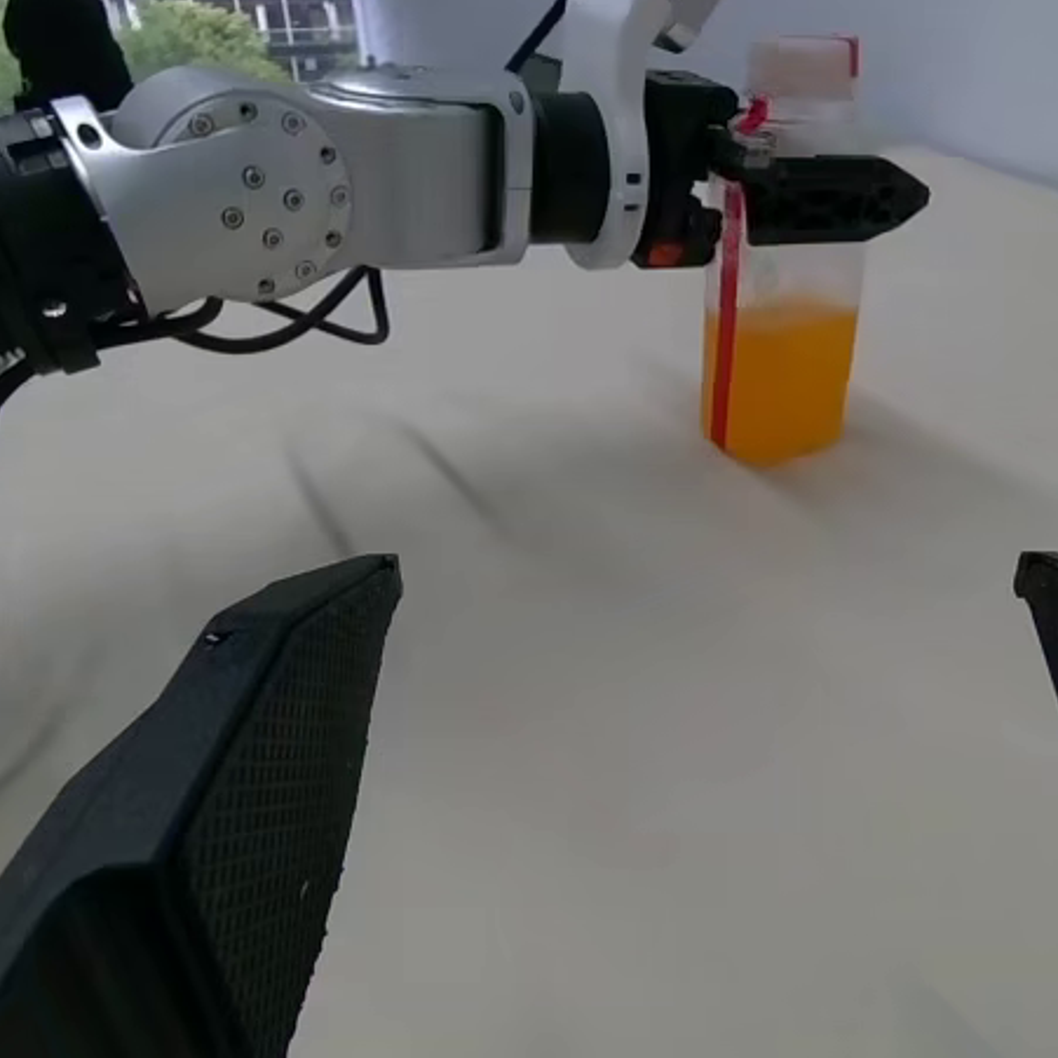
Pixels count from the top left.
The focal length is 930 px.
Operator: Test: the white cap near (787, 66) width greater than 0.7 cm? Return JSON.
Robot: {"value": true}
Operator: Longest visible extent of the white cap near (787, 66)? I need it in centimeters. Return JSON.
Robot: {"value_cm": 3.4}
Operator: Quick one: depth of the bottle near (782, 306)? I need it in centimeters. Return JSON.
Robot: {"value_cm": 34.0}
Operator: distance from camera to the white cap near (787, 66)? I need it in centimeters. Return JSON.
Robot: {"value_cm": 29.4}
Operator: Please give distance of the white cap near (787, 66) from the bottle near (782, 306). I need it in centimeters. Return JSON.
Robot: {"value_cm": 8.2}
